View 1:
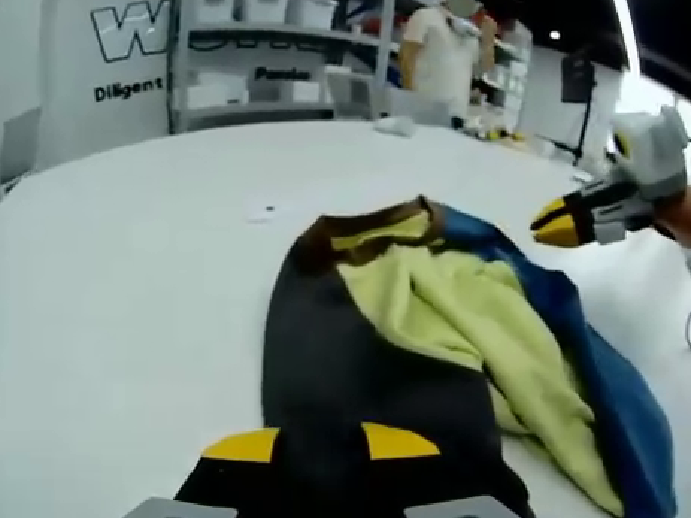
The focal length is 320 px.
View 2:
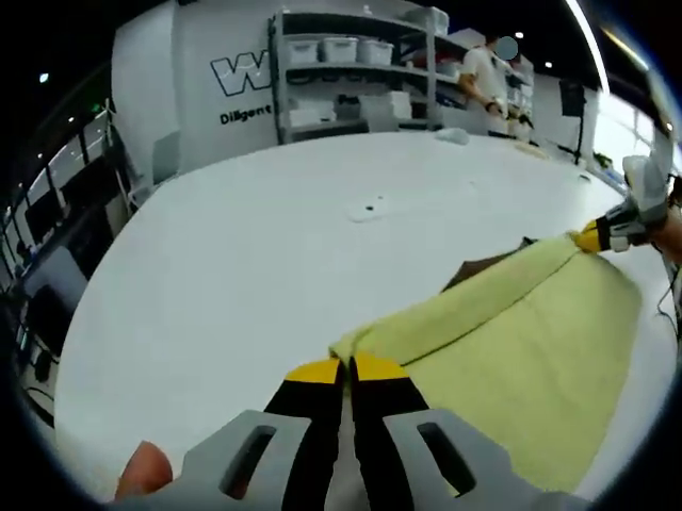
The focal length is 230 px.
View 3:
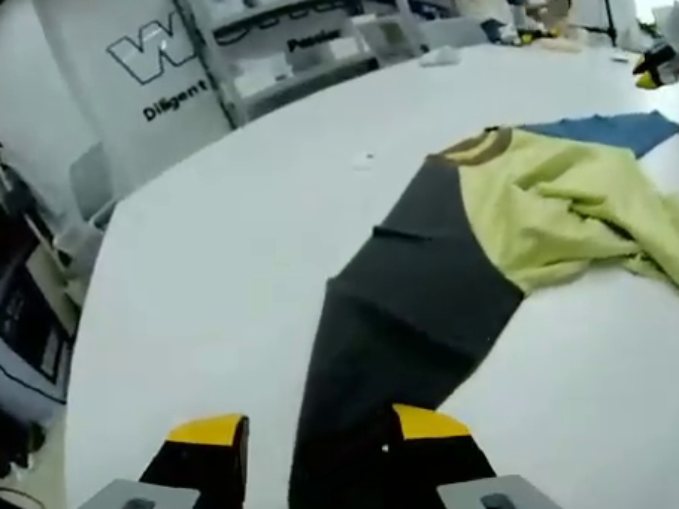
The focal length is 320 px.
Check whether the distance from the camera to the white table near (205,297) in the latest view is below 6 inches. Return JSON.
{"answer": false}
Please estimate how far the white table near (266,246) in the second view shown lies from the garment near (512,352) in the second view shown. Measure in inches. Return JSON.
{"answer_in": 9.4}
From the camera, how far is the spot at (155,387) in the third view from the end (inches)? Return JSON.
{"answer_in": 5.7}
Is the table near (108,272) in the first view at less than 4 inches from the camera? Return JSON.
{"answer": false}
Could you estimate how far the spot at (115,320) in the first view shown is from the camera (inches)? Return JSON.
{"answer_in": 7.1}
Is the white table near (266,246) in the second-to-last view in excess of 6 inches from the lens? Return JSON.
{"answer": true}
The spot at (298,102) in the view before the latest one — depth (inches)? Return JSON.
{"answer_in": 65.5}
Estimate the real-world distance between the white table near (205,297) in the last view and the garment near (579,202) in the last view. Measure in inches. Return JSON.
{"answer_in": 14.7}
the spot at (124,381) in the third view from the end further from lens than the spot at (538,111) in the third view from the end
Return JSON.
{"answer": false}
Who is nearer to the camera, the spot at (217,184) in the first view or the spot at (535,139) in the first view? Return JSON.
{"answer": "spot at (217,184) in the first view"}
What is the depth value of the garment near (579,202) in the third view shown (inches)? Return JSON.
{"answer_in": 8.9}
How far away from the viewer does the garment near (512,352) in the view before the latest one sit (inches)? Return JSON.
{"answer_in": 4.1}
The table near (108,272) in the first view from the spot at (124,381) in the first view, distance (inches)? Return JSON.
{"answer_in": 5.0}
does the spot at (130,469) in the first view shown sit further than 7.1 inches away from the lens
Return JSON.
{"answer": false}
